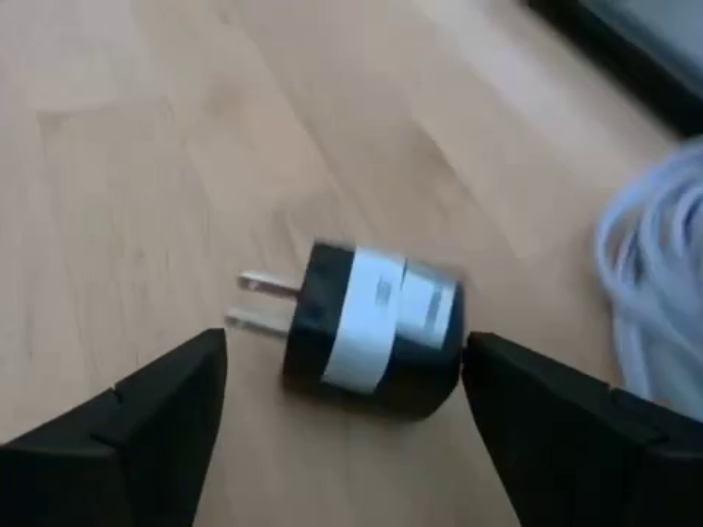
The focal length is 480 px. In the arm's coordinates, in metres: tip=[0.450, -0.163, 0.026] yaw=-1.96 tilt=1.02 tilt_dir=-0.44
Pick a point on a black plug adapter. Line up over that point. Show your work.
Black plug adapter: pixel (374, 335)
Going straight down, the gripper lands at: (342, 346)
Offset right in the picture ≈ 0.005 m
Offset up in the picture ≈ -0.002 m
Picture right, in the arm's axes = (cos(yaw), sin(yaw)) = (cos(-1.96), sin(-1.96)) = (-0.379, -0.925)
Picture up, in the arm's axes = (-sin(yaw), cos(yaw)) = (0.925, -0.379)
Move = offset right · picture right + offset up · picture up = 0.005 · (-0.379, -0.925) + (-0.002) · (0.925, -0.379) = (-0.004, -0.004) m
New position = tip + move = (0.450, -0.163) + (-0.004, -0.004) = (0.446, -0.167) m
Distance to move = √((-0.004)² + (-0.004)²) = 0.006 m
Already lined up (within 0.02 m)? 0.006 < 0.02, so yes
